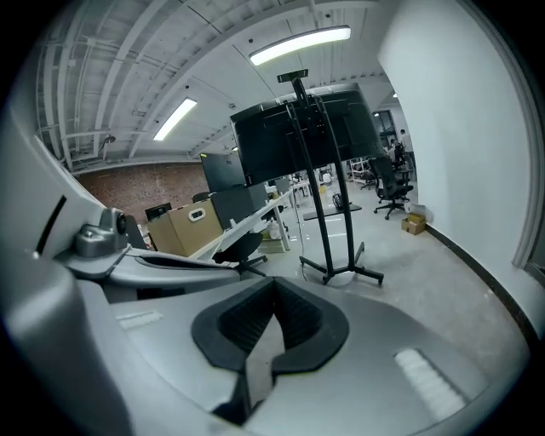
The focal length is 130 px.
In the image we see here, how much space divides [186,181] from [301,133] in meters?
3.777

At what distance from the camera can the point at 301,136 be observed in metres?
0.782

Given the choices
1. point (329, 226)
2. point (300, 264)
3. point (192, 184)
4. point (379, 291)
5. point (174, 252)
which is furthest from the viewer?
point (192, 184)

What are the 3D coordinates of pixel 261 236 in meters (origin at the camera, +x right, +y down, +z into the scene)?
(-0.146, 0.232, 1.434)

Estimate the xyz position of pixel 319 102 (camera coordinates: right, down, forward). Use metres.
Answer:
(0.313, -0.789, 0.697)

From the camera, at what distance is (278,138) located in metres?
0.908

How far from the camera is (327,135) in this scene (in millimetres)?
771

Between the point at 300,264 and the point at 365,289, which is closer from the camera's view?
the point at 365,289

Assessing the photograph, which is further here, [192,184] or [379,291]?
[192,184]

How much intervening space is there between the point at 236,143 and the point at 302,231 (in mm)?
1829

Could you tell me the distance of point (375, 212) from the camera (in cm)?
201.7

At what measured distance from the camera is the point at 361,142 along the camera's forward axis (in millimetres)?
797

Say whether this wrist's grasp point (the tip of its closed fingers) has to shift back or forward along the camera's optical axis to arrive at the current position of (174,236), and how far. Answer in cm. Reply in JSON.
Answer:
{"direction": "forward", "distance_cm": 38.5}

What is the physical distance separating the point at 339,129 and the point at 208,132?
321.2cm

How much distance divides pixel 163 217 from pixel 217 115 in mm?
2823

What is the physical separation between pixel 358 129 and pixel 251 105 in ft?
8.150

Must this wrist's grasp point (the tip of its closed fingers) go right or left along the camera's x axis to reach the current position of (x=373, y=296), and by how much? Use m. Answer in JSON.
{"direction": "right", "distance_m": 0.739}

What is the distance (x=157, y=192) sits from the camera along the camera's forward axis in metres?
2.501

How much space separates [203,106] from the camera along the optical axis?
1.776 meters

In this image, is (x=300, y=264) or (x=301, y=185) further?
(x=301, y=185)

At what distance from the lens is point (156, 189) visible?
2.464m

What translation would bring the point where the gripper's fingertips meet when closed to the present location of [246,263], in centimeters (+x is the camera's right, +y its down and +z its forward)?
(-32.9, 51.6, 135.1)

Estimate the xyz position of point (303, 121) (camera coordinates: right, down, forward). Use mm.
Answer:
(207, -680, 793)

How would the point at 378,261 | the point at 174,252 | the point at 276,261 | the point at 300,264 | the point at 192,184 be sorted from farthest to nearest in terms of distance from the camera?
1. the point at 192,184
2. the point at 276,261
3. the point at 300,264
4. the point at 378,261
5. the point at 174,252

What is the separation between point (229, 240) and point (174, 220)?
39.6 centimetres

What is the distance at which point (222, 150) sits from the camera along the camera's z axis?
3.724m

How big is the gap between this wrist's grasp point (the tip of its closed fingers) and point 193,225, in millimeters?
611
